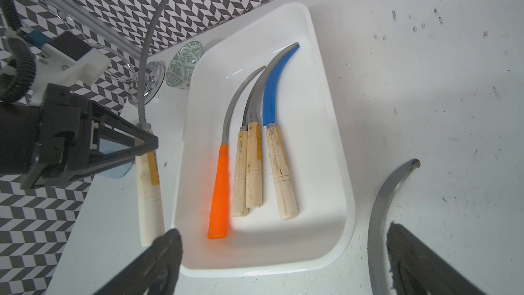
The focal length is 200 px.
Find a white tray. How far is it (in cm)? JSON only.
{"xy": [267, 245], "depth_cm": 26.3}
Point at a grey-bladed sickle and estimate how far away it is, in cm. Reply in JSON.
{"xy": [251, 77], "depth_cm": 40.8}
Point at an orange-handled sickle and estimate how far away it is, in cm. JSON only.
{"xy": [219, 209], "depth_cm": 31.4}
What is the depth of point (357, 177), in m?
0.251
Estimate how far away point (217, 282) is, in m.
0.284
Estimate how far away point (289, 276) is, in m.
0.245
